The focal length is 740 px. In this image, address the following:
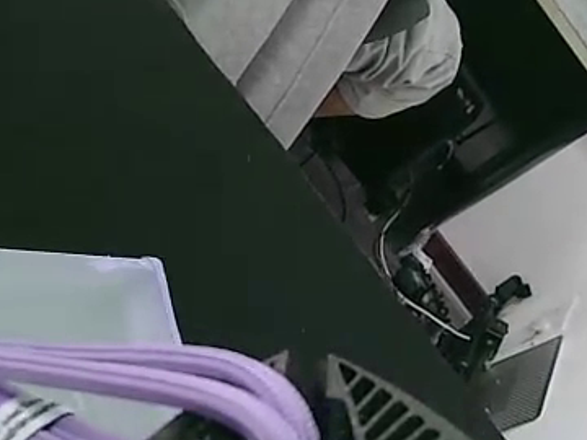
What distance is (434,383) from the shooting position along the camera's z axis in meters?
0.521

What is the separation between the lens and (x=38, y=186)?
402 millimetres

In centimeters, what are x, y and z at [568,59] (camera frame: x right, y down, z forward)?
(50.4, -29.6, 132.7)

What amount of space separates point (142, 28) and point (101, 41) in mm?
41

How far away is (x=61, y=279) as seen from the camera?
0.382m

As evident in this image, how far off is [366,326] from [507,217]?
1.134 meters

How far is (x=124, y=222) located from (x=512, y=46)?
111.5 centimetres

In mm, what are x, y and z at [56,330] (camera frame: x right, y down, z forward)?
(-112, 53, 364)

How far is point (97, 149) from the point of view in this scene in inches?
17.31

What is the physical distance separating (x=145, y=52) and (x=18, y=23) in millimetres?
83

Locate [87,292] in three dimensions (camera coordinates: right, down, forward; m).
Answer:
(-0.104, 0.037, 0.386)

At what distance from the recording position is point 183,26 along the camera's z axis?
21.58 inches

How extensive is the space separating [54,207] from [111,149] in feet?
0.195

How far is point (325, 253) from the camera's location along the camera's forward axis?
1.703ft

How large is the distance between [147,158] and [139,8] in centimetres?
12.8

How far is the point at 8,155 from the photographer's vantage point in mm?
400

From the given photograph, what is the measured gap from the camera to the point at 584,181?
4.739 ft

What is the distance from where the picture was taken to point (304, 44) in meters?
0.698
